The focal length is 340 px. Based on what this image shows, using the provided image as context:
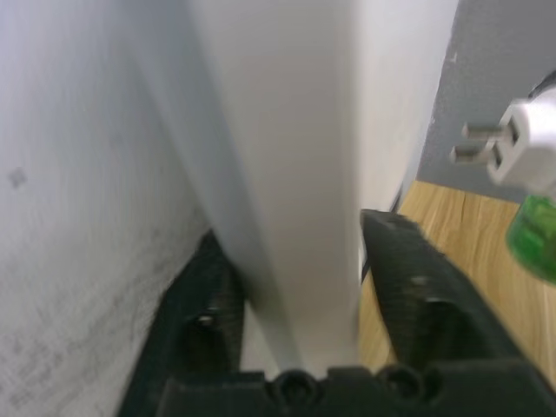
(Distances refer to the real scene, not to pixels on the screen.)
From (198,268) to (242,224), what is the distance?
1.5 cm

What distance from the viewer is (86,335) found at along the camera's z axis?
8.0 cm

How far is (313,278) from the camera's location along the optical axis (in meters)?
0.07

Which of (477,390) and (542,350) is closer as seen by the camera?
(477,390)

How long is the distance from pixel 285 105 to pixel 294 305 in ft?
0.14

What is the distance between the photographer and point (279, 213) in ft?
0.20

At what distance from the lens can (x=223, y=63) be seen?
2.31 inches

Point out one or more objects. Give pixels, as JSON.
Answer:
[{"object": "green liquid bottle", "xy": [536, 241]}]

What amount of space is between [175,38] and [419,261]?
64 millimetres

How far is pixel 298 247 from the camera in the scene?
6.6cm

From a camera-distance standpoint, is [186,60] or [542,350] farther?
[542,350]

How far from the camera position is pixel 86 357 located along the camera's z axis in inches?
3.20

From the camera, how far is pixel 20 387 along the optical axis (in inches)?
2.78

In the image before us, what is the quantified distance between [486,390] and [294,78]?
2.33 inches

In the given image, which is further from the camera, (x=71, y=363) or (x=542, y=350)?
(x=542, y=350)

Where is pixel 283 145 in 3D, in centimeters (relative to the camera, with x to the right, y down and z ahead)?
(0.1, -1.1, 6.1)

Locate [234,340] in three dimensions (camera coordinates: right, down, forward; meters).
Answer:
(-0.009, 0.027, 0.069)

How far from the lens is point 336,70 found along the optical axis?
0.06 m
